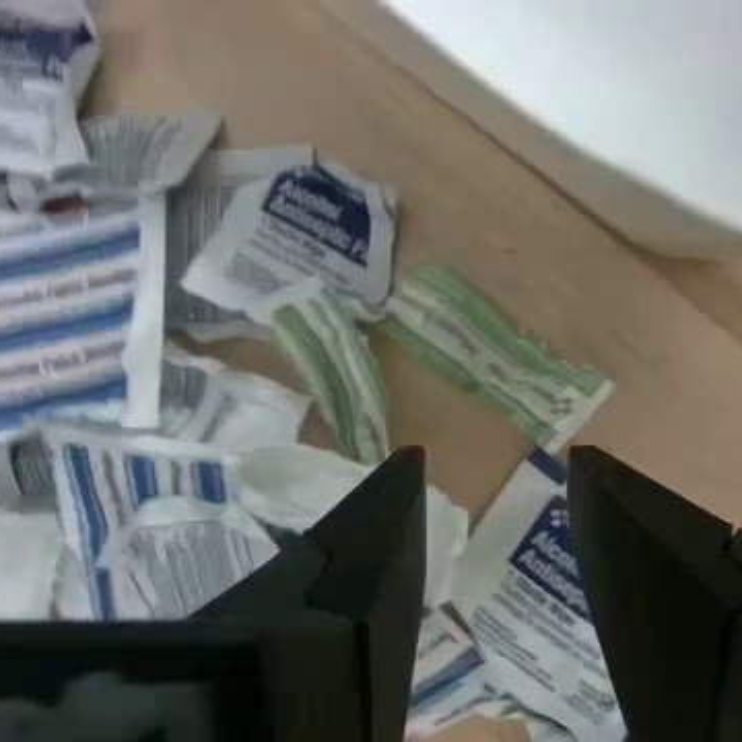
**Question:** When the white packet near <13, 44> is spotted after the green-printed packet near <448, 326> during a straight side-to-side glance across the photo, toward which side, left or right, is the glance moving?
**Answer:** Left.

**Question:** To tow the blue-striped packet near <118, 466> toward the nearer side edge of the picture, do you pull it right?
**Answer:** No.

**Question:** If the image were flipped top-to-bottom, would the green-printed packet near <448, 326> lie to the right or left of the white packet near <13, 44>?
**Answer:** Right.

